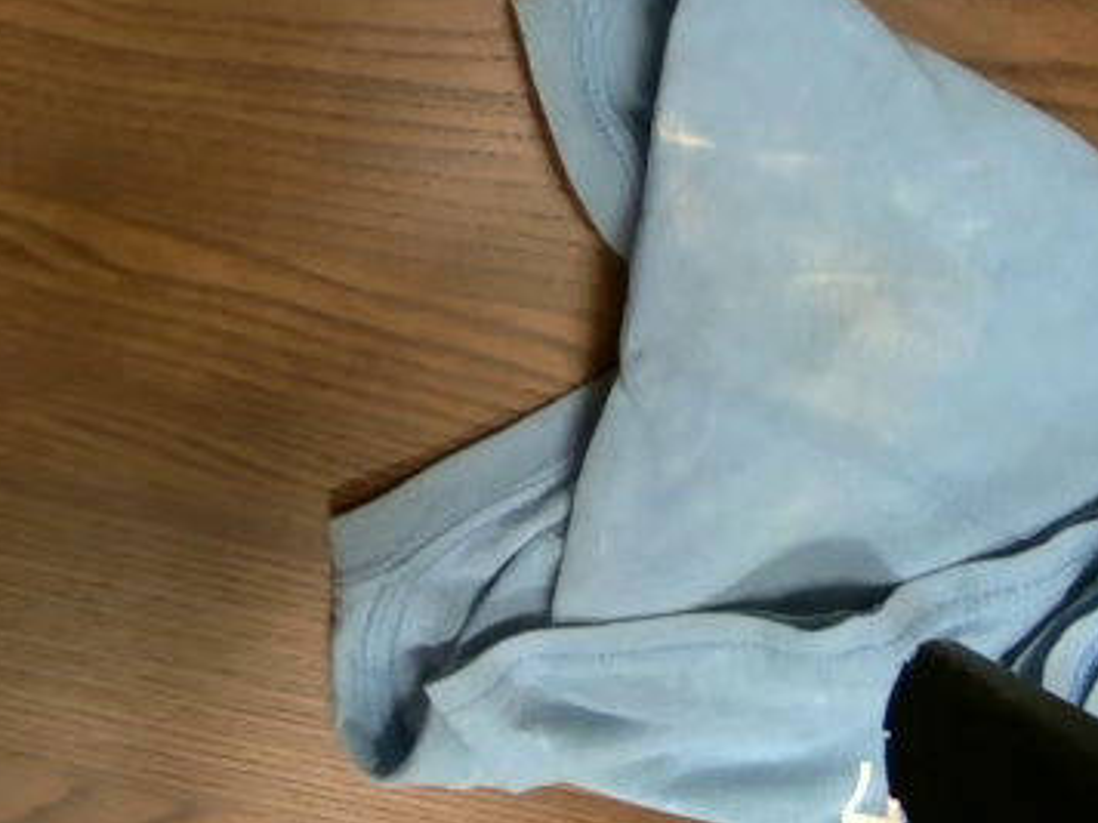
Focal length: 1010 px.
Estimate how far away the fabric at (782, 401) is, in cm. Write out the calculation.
Actual size ≈ 20.9 cm
Edges: (570, 780), (967, 73)
Size in the image = √((967 - 570)² + (780 - 73)²) = 811 px
Distance from the camera = focal length · actual size / size in the image = 1010 · 20.9 / 811 = 26.0 cm
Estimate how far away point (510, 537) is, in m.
0.27
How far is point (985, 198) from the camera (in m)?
0.25
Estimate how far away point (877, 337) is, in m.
0.25
